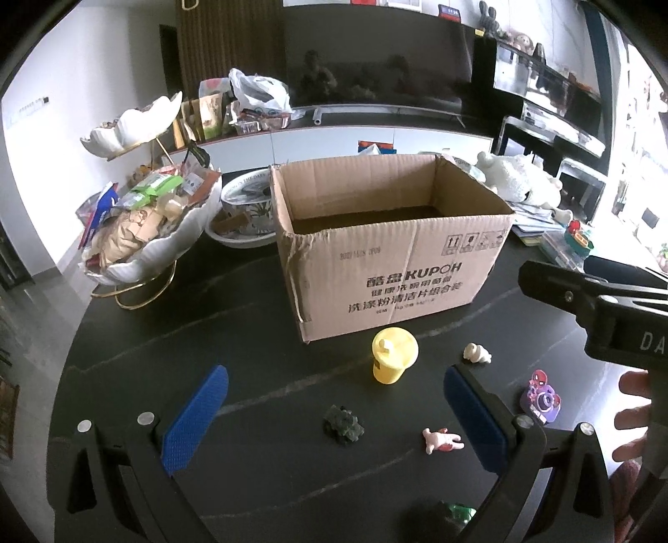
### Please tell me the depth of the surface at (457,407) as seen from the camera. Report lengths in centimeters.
8.8 centimeters

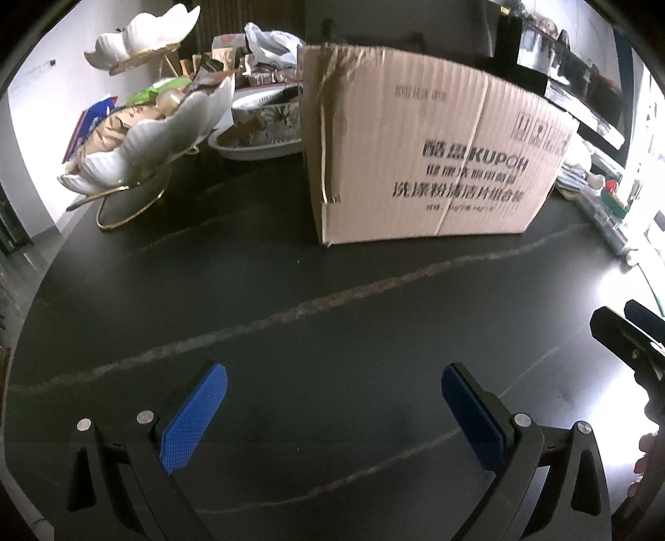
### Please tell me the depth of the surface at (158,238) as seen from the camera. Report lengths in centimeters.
22.2 centimeters

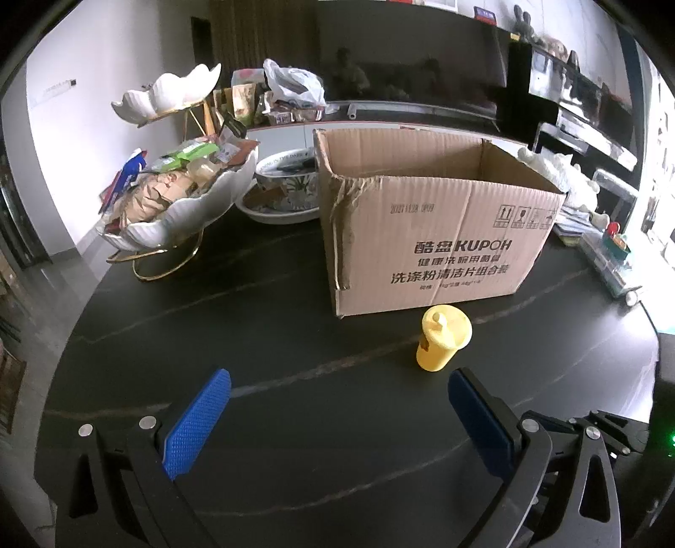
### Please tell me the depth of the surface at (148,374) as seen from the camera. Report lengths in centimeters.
22.1 centimeters

